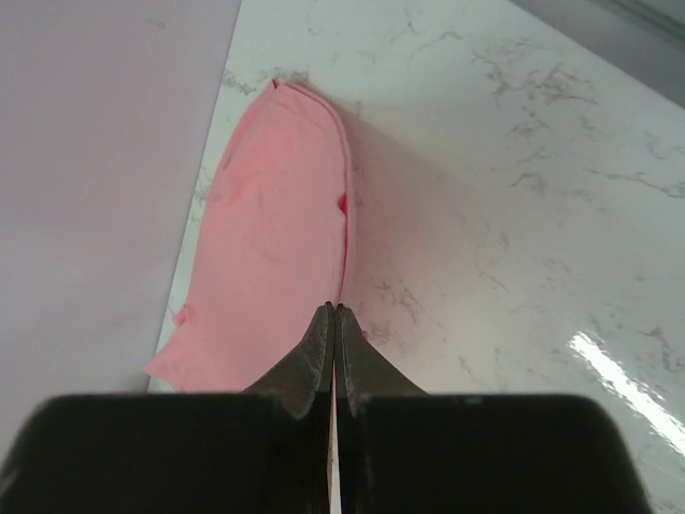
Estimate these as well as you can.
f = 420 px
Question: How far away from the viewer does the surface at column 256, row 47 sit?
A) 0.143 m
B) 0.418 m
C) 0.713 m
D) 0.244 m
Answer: B

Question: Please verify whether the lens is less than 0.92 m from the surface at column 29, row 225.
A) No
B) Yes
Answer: B

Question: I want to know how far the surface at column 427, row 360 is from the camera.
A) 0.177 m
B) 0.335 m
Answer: B

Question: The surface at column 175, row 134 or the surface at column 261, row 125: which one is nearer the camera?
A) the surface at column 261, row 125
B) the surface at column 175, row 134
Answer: A

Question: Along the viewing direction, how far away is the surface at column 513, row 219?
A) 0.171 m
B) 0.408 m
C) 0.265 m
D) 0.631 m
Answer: C

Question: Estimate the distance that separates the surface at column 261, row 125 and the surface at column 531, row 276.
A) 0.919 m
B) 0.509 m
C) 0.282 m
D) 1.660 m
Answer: C

